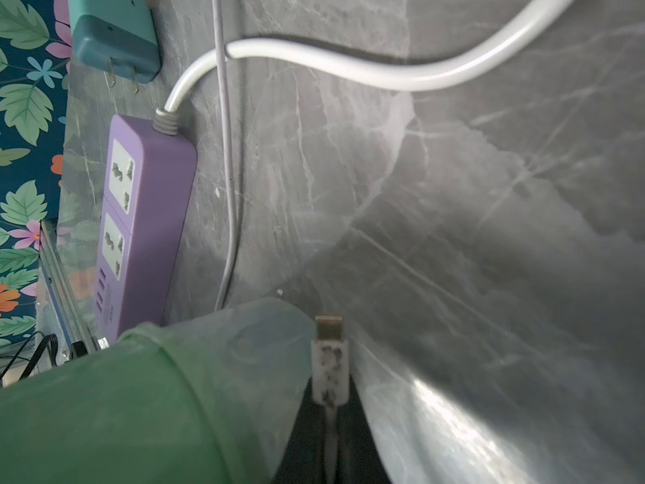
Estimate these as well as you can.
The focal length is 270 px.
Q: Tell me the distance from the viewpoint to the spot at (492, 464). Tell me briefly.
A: Close to 89 mm.
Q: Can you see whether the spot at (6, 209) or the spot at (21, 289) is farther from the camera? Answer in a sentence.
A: The spot at (21, 289) is further.
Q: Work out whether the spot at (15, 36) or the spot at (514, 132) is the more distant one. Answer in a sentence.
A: The spot at (15, 36) is more distant.
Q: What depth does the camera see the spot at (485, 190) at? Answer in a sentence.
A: It's 83 mm away.
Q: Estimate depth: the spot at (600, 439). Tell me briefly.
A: Looks like 73 mm.
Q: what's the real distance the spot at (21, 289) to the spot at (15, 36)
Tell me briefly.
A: Around 406 mm.
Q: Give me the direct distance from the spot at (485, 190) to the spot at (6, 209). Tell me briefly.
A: Close to 630 mm.
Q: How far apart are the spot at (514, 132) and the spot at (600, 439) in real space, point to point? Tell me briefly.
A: ~81 mm
